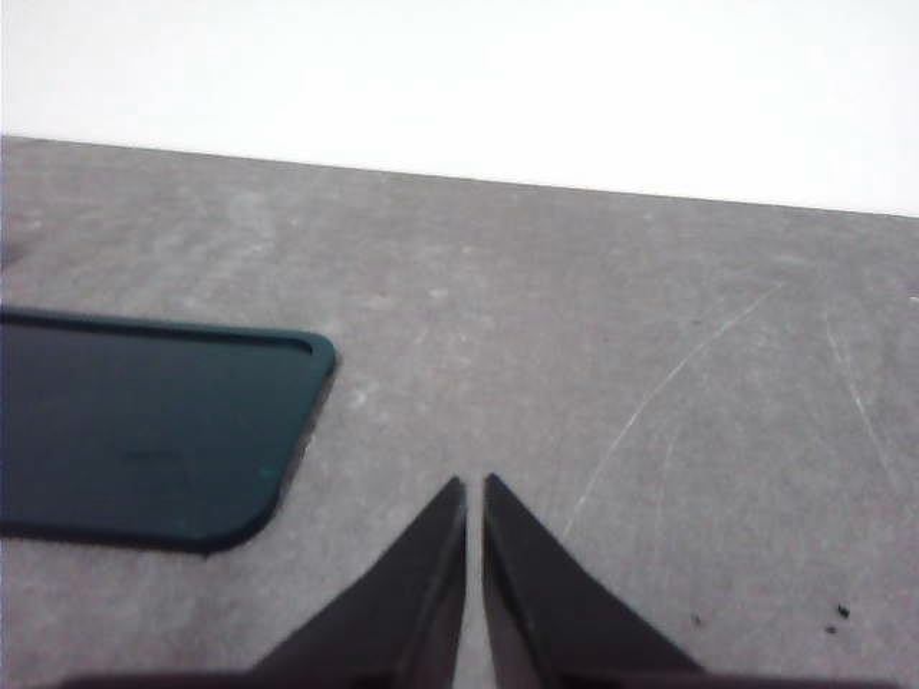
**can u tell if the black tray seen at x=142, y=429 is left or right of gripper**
left

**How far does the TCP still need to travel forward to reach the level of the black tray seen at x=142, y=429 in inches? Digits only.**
7

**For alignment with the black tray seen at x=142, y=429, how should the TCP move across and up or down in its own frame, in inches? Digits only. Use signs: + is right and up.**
(-6, -3)

